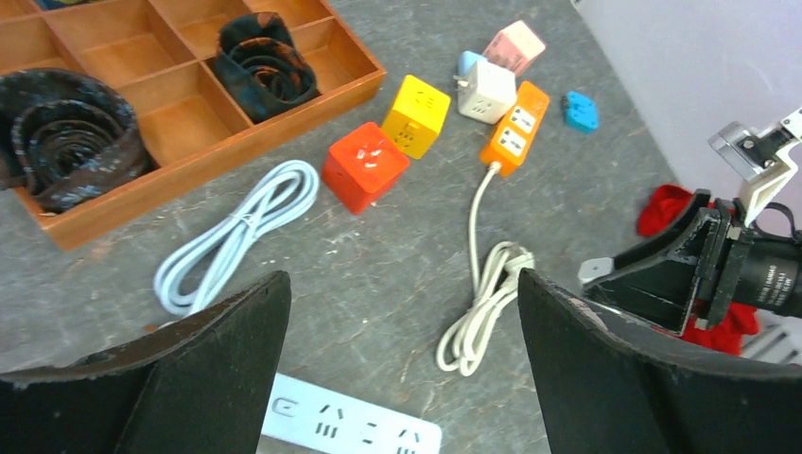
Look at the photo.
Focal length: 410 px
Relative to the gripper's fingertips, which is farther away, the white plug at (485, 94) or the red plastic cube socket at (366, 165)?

the white plug

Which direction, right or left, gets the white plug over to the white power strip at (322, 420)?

left

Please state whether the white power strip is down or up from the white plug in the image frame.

down

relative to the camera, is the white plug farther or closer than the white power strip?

farther

